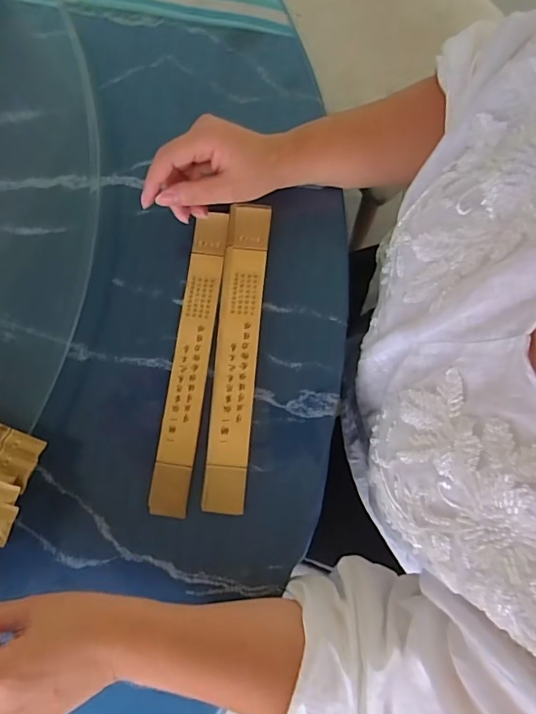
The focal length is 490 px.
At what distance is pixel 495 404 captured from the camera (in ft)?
0.877

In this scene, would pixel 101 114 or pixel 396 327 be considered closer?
pixel 396 327

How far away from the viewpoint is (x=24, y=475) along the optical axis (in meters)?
0.377

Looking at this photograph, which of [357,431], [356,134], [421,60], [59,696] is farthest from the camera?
[421,60]

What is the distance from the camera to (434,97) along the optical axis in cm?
42.4

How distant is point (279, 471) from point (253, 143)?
273 millimetres

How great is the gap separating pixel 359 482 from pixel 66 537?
1.050 feet

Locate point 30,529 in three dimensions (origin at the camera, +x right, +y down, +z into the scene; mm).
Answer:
(-202, 147, 420)

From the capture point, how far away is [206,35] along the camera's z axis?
49.7 cm

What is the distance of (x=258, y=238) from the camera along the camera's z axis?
1.445ft

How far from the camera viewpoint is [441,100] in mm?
423

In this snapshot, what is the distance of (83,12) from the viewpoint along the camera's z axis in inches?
20.04

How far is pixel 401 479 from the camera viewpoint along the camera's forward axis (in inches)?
12.71

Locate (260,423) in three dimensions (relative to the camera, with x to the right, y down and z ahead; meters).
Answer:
(-0.006, 0.058, 0.427)

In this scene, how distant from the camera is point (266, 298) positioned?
0.443 metres

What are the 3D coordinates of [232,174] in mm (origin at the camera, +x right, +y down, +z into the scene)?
(-29, -147, 397)

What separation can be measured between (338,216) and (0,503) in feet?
1.190

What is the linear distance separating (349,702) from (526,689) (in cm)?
13.7

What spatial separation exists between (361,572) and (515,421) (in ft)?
0.692

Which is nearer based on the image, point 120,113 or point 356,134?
point 356,134

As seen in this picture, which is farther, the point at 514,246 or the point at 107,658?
the point at 107,658

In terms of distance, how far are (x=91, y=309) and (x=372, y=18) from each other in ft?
2.360

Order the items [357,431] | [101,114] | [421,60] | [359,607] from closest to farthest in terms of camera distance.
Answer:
1. [359,607]
2. [101,114]
3. [357,431]
4. [421,60]
